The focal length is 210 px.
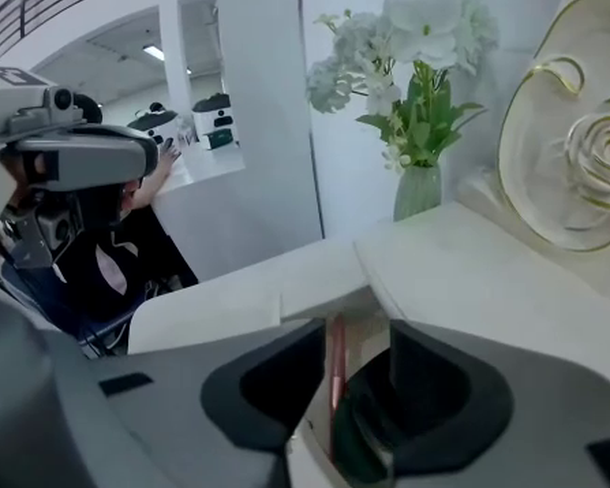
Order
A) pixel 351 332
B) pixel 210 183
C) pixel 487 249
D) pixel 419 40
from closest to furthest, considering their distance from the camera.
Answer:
pixel 419 40, pixel 487 249, pixel 351 332, pixel 210 183

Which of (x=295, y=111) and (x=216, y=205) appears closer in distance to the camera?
(x=295, y=111)

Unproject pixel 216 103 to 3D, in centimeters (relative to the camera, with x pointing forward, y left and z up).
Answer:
(150.4, 80.4, 114.4)

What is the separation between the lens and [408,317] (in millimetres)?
108

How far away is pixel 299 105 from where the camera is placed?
595 mm

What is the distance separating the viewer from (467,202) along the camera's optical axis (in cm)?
16.0

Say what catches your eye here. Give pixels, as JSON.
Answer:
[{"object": "thin pink makeup pencil", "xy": [337, 362]}]

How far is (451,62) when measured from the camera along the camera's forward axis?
5.7 cm

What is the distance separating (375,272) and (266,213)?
71.1 centimetres

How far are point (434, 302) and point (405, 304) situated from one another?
18 millimetres

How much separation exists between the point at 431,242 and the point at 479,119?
0.13m

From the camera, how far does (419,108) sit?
0.12m

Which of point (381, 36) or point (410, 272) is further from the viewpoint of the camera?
point (410, 272)

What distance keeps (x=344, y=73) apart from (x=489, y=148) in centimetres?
15.0

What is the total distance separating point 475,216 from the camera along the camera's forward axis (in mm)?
152

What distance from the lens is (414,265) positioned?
13.5cm

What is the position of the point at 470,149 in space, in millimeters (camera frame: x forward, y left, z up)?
(148, -161, 92)

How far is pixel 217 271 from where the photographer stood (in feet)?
2.95
